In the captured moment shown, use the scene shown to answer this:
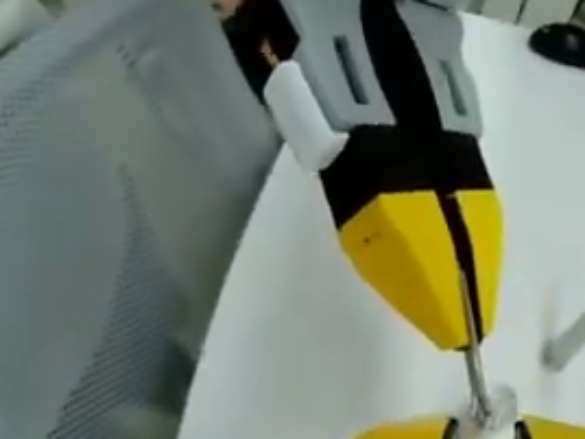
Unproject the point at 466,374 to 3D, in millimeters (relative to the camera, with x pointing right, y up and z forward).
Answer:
(91, -87, 232)

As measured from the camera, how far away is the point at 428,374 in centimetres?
23.5

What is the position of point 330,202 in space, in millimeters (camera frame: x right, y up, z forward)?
(11, 5, 136)

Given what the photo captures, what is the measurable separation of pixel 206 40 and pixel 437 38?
0.596 feet

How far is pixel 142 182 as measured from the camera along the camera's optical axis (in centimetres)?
28.0

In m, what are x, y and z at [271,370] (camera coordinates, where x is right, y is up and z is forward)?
(-0.015, -0.080, 0.246)

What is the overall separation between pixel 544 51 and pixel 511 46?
0.121 ft

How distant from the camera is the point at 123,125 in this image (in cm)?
26.2

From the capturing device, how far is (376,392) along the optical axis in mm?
232

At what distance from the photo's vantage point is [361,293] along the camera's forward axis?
270mm

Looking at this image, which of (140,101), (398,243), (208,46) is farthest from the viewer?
(208,46)

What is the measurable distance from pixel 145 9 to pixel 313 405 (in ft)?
0.780

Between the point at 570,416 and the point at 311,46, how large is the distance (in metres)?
0.230

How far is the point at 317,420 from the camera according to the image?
22.6 cm

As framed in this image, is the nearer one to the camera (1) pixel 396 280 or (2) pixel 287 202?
(1) pixel 396 280

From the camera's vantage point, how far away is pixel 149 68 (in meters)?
0.265

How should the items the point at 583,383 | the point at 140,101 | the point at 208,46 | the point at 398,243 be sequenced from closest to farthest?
1. the point at 398,243
2. the point at 583,383
3. the point at 140,101
4. the point at 208,46

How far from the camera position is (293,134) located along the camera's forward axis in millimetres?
134

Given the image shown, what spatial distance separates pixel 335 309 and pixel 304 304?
0.018 metres

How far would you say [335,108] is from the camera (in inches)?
4.93

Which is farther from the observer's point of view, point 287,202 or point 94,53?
point 287,202

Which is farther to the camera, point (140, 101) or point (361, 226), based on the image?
point (140, 101)

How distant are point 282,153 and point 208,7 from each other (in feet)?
0.396
